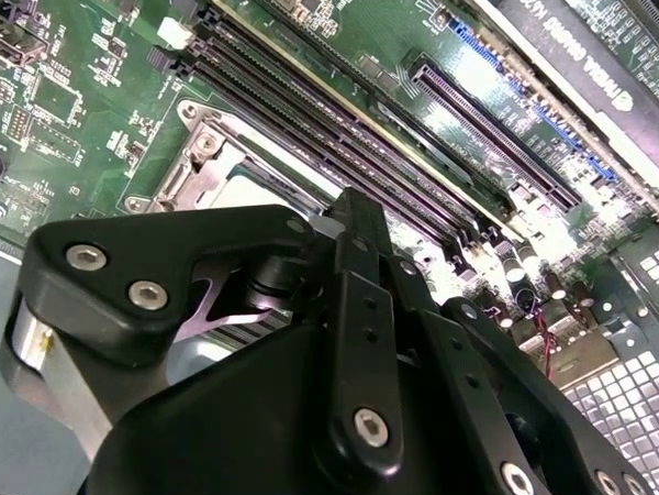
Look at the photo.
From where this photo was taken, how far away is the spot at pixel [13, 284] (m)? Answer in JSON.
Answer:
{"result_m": 0.208}
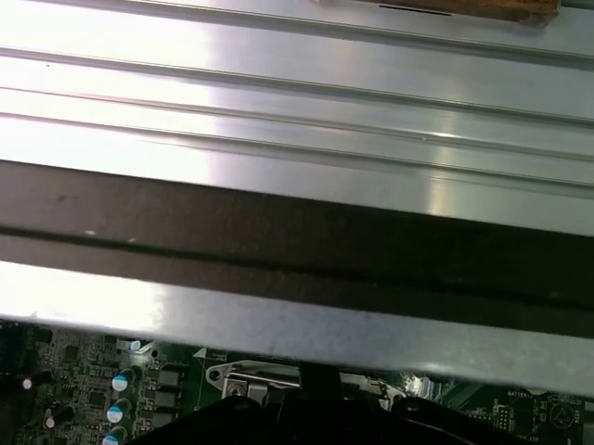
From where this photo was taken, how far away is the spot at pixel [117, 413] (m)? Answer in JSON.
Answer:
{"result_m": 0.178}
